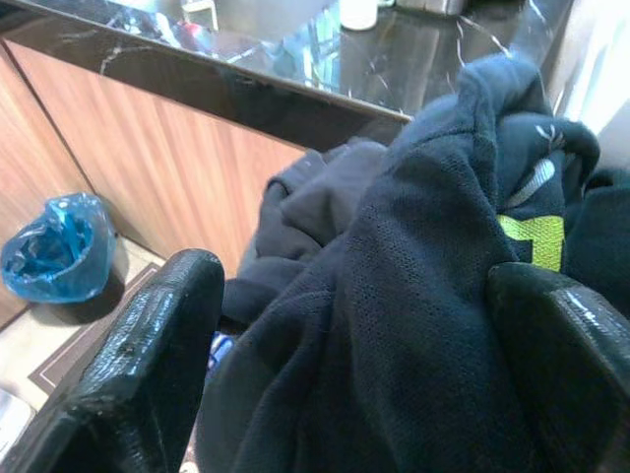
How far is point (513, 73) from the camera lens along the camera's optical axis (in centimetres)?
14.1

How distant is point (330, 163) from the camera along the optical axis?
22.4cm

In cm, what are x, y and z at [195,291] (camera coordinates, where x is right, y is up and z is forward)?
(-2.5, -1.2, 8.2)

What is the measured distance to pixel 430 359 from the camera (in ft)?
0.27

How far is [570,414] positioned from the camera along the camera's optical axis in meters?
0.07

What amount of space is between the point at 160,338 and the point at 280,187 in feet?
0.54

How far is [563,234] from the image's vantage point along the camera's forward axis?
0.12m

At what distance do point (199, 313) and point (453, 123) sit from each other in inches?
3.49

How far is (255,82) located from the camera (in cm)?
50.1

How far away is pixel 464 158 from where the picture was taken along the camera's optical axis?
0.11 meters

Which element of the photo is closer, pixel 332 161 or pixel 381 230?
pixel 381 230

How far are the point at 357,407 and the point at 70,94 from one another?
937mm

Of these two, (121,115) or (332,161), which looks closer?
(332,161)

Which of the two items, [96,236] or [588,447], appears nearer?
[588,447]

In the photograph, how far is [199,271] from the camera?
0.287 ft

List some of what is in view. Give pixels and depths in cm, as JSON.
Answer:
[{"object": "dark marble counter", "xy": [394, 59], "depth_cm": 50.6}, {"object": "wood-panel cabinet", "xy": [147, 168], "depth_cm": 84.7}, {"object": "dark clothes", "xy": [412, 285], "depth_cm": 9.2}, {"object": "crumpled blue bag", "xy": [55, 251], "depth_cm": 105.3}, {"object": "lime-green tag", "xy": [536, 240], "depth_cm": 11.5}]

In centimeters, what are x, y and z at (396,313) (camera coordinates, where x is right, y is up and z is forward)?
(1.8, -1.8, 9.0)

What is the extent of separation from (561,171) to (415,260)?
7.4cm
